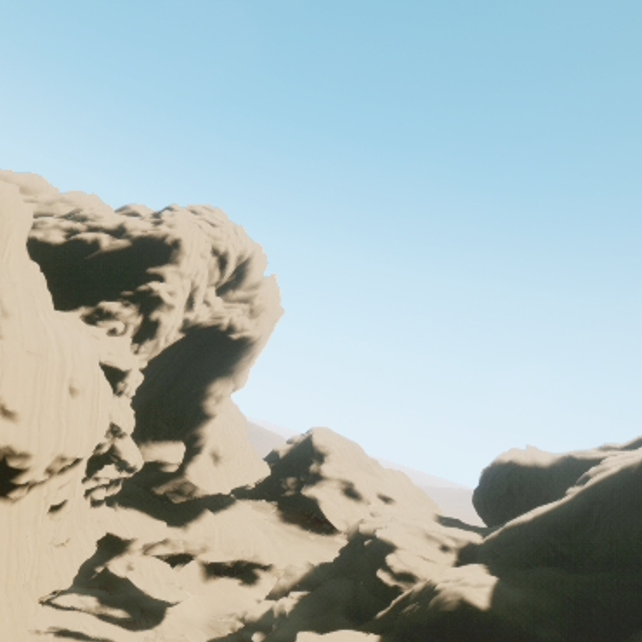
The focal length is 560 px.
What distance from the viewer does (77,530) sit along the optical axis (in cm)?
4478

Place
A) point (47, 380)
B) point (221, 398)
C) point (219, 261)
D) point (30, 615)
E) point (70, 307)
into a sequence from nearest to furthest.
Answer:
point (30, 615) < point (47, 380) < point (70, 307) < point (219, 261) < point (221, 398)

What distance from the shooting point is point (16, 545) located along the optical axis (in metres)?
32.9

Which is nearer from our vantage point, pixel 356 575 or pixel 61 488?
pixel 61 488

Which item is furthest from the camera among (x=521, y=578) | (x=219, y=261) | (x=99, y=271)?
(x=219, y=261)

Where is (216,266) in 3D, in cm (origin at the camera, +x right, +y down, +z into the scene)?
(-1212, -585, 6330)

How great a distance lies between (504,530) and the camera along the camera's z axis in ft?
182

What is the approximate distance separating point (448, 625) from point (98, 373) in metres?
34.9

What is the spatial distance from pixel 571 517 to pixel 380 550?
1871cm

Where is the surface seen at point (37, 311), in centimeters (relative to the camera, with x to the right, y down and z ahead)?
(-2193, -69, 4100)

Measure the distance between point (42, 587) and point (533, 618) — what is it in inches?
1468

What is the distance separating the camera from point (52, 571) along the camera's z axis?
36.5 meters

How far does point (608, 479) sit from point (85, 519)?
47159mm

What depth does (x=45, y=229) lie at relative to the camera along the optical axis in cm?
5436

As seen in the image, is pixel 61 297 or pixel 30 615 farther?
pixel 61 297

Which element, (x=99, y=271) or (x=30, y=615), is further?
(x=99, y=271)

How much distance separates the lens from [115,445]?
1942 inches

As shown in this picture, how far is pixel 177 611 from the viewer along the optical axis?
61430mm

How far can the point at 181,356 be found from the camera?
63942mm

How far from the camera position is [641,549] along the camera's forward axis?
4479 cm

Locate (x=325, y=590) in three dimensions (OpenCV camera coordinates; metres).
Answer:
(0.48, 31.18, 60.67)

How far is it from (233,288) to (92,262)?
769 inches

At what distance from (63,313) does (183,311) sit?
14.5m
